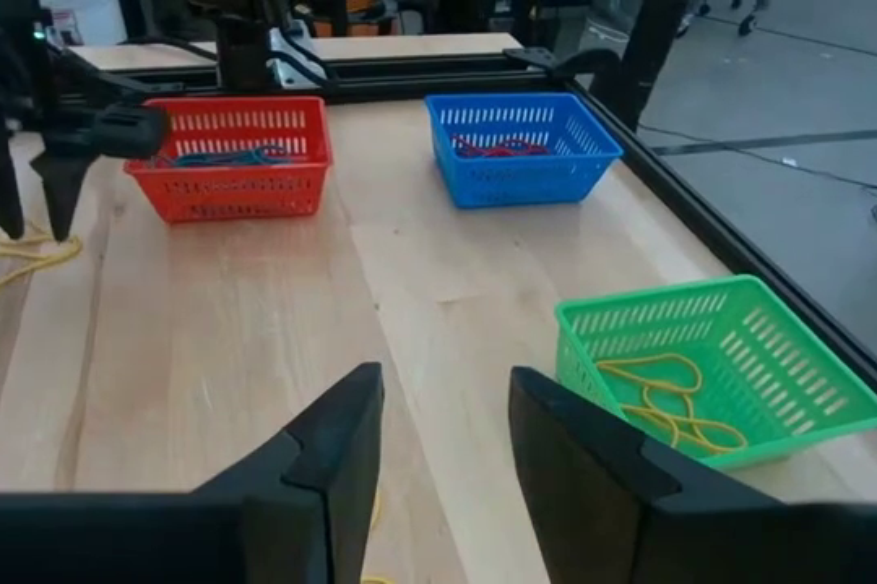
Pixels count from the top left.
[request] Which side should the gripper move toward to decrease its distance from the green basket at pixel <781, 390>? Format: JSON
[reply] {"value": "right"}
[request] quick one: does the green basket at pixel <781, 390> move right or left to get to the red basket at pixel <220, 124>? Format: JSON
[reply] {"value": "left"}
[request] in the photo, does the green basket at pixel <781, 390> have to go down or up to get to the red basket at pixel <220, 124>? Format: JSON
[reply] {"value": "up"}
